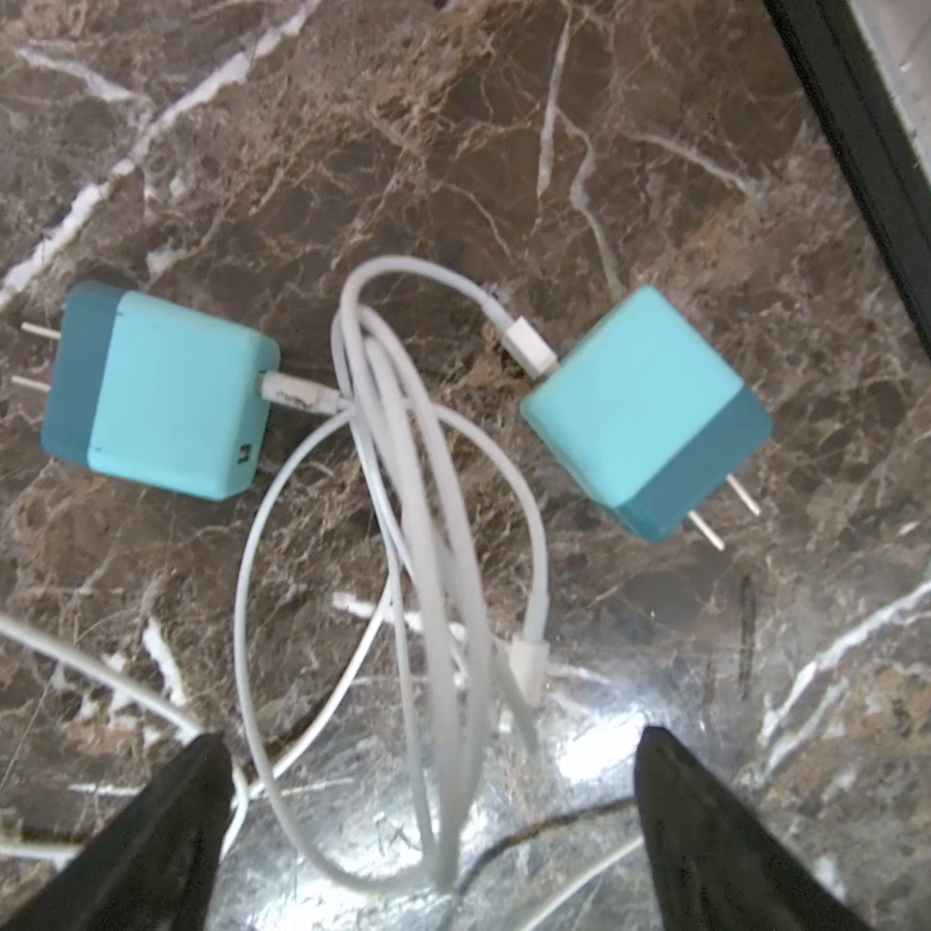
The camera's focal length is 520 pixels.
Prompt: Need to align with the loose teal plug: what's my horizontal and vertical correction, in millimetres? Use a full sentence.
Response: Getting the TCP in line with the loose teal plug takes 64 millimetres left and 46 millimetres up.

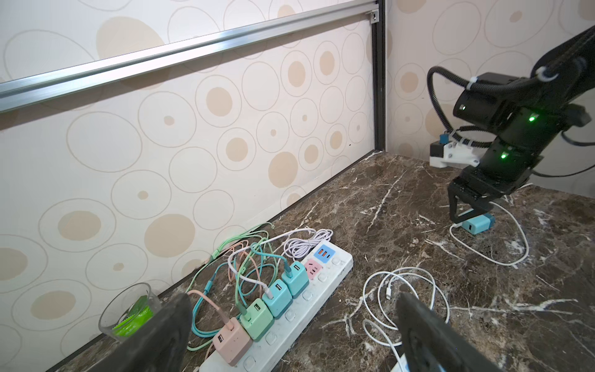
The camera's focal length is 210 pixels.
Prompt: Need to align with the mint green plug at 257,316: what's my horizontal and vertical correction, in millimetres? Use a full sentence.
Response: Getting the TCP in line with the mint green plug at 257,316 takes 56 millimetres left and 216 millimetres down.

